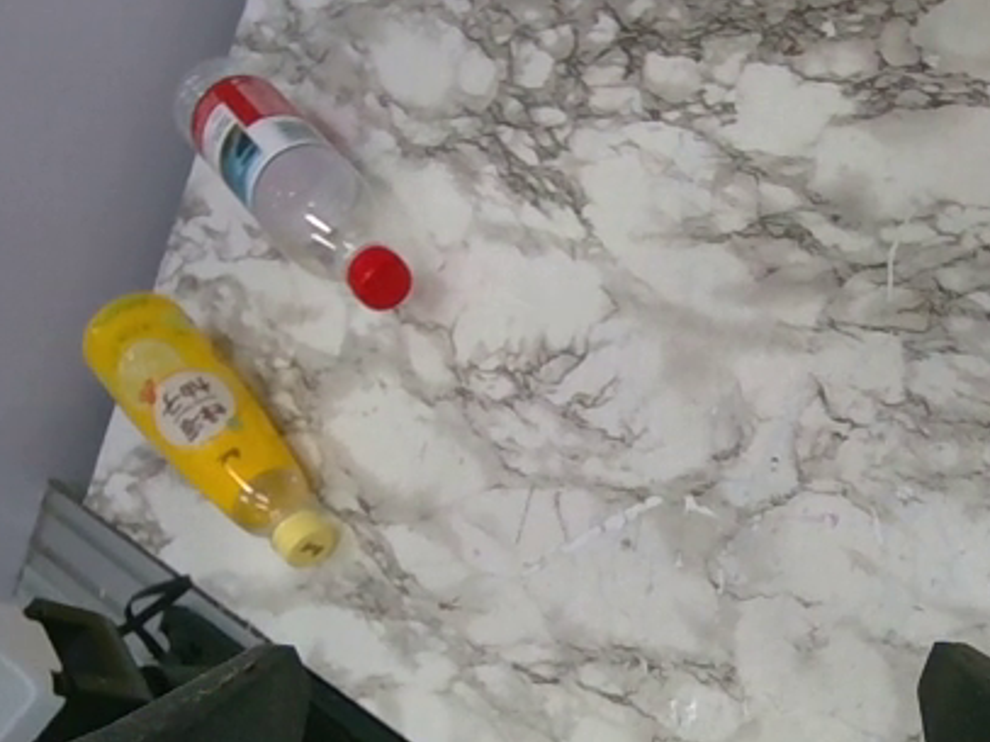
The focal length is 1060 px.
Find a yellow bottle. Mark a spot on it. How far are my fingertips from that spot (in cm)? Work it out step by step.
Where the fingertips would meet: at (606, 660), depth ≈ 14.9 cm
Yellow bottle: at (198, 414), depth ≈ 60.4 cm
Ahead = object depth - fingertip depth = 60.4 - 14.9 = 45.5 cm
Right of the fingertips ≈ -25.6 cm
Down from the fingertips ≈ -8.5 cm
Distance = √(ahead² + right² + down²) = √(45.5² + (-25.6)² + (-8.5)²) = 52.9 cm
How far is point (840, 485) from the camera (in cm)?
44.5
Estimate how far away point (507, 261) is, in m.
0.563
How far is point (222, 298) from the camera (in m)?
0.698
